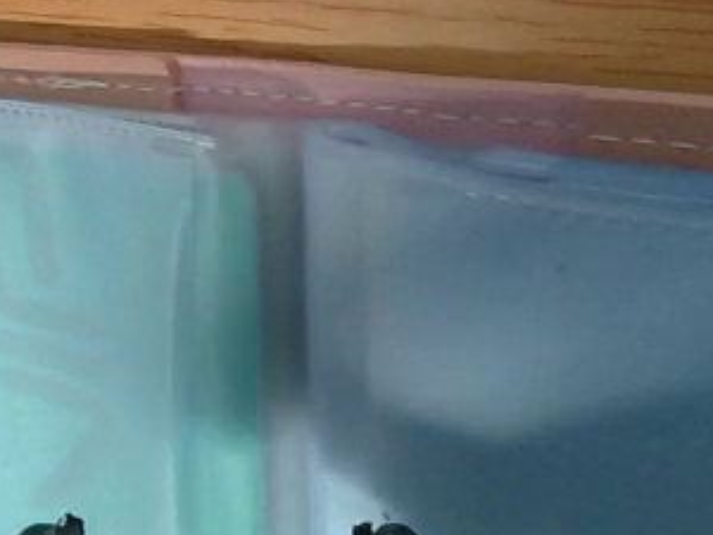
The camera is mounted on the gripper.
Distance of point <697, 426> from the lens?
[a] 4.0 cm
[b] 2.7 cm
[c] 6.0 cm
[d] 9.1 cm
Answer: [d]
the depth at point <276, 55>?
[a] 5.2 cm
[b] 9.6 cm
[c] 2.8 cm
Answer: [b]
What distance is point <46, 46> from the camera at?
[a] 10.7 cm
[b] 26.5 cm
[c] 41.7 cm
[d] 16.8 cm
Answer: [a]
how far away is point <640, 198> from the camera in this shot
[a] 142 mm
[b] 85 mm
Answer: [b]
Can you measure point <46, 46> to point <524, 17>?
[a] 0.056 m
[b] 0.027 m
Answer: [a]
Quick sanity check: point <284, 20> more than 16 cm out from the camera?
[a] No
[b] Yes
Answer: [a]
